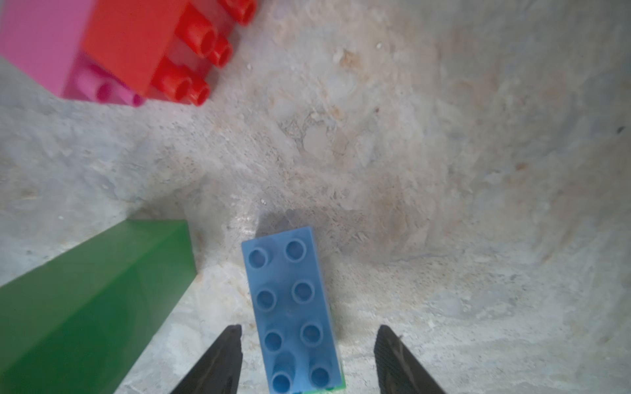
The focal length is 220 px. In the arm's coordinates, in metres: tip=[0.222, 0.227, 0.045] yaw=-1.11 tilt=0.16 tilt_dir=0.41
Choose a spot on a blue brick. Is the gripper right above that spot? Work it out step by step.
Blue brick: pixel (290, 299)
Where the gripper would land: (308, 333)
Offset right in the picture ≈ -0.008 m
Offset up in the picture ≈ 0.014 m
Picture right, in the arm's axes = (cos(yaw), sin(yaw)) = (cos(-1.11), sin(-1.11)) = (0.445, -0.896)
Picture up, in the arm's axes = (-sin(yaw), cos(yaw)) = (0.896, 0.445)
Move = offset right × picture right + offset up × picture up = -0.008 × (0.445, -0.896) + 0.014 × (0.896, 0.445) = (0.009, 0.013) m
Goal = tip + move = (0.222, 0.227) + (0.009, 0.013) = (0.231, 0.240) m
Length of the move = √(0.009² + 0.013²) = 0.016 m
Lined up (within 0.02 m)? 0.016 < 0.02, so yes
